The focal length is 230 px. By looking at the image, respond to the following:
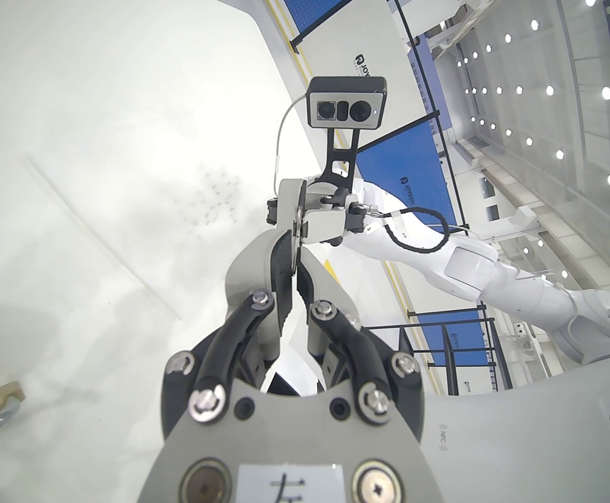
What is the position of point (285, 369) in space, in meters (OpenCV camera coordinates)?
(-0.043, 0.442, 0.861)

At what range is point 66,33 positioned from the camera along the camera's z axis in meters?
0.19

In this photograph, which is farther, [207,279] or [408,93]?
[408,93]

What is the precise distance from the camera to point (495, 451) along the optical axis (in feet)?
0.99

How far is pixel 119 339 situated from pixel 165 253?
9.3 cm

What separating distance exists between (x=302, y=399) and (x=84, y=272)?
222mm

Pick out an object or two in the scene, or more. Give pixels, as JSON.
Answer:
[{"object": "thin silver key", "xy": [298, 228]}]

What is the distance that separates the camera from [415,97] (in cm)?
247.2

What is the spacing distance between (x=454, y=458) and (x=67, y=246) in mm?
547

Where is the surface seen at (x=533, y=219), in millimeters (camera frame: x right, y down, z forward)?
(5265, -749, 4745)

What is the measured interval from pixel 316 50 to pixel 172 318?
3.33 meters

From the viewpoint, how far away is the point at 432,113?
2488 mm

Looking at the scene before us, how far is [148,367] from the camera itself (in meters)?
0.21

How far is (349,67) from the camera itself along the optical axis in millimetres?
2511

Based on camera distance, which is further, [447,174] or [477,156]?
[477,156]

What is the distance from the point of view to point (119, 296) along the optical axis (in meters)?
0.20

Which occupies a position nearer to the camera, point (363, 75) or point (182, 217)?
point (182, 217)

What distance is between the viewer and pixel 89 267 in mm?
189
